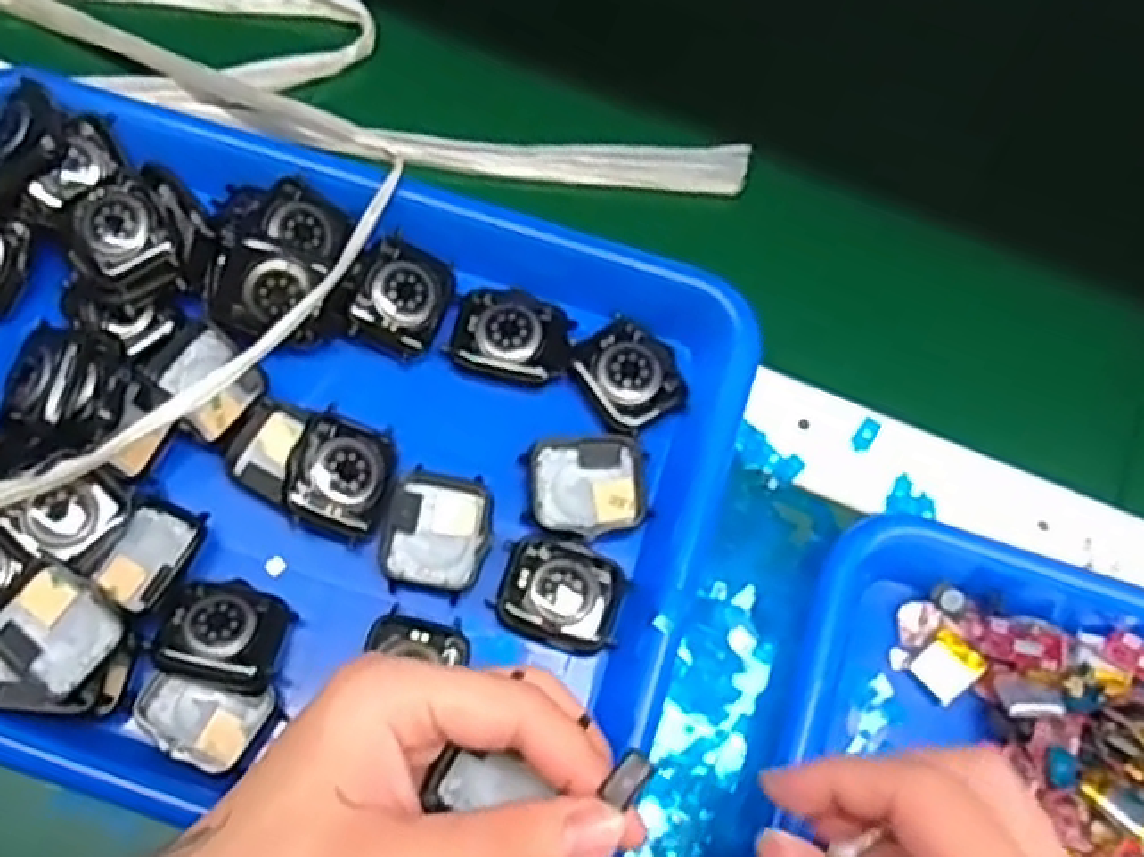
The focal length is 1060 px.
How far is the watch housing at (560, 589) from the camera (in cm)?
38.5
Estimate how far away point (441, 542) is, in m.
0.390
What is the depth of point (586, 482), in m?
0.403
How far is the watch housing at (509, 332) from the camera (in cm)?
41.9
